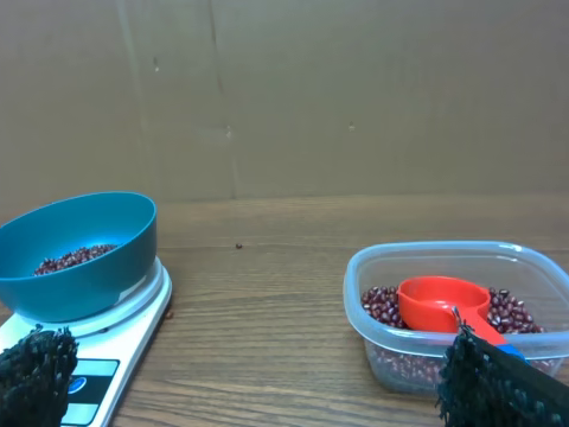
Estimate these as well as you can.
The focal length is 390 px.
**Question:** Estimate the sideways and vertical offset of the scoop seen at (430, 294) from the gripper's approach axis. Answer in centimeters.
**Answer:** right by 13.4, then down by 11.8

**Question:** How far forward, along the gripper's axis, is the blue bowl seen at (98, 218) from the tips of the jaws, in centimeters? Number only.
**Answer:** 32.9

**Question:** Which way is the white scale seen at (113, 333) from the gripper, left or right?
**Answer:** left

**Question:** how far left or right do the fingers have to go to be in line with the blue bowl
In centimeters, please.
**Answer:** left by 19.3

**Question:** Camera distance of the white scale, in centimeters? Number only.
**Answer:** 34.3

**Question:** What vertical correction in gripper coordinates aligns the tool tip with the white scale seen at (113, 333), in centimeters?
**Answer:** down by 17.1

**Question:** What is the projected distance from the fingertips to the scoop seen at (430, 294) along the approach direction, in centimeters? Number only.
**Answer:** 18.3

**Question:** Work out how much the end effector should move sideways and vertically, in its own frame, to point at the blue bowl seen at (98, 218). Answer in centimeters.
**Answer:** left by 19.3, then down by 12.1

